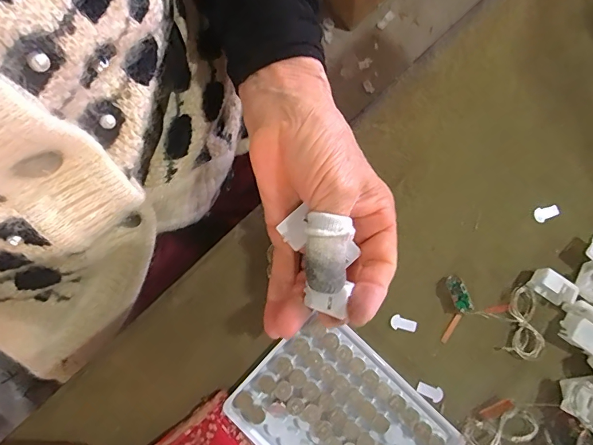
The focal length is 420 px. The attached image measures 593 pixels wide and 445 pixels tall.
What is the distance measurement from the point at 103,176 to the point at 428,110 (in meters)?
0.22

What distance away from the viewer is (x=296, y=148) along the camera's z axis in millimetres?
228

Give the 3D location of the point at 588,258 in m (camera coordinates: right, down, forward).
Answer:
(0.198, 0.025, 0.283)

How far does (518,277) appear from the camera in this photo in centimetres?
29.0

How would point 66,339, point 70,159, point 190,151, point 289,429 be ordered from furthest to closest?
point 66,339
point 190,151
point 289,429
point 70,159

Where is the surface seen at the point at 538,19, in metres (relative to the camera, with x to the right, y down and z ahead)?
(0.179, -0.150, 0.306)

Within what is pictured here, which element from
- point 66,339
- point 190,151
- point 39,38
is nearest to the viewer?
point 39,38

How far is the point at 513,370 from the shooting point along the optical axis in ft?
0.92

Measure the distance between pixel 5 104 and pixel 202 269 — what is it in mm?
162

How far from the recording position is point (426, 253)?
0.948 feet

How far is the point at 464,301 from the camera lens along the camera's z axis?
27.3 cm

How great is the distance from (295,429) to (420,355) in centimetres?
9.6

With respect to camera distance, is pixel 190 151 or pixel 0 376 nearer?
pixel 190 151

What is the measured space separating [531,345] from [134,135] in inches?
10.97

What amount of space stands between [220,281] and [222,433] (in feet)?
0.31

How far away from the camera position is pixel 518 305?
28.2 centimetres

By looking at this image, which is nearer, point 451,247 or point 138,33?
point 138,33

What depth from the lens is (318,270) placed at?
22.2 cm

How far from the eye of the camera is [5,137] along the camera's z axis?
0.531 ft

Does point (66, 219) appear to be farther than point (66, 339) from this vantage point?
No

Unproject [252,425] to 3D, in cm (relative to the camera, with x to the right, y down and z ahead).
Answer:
(-2.8, 13.0, 27.0)

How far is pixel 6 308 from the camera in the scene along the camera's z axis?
1.158ft

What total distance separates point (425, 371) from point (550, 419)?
86 millimetres
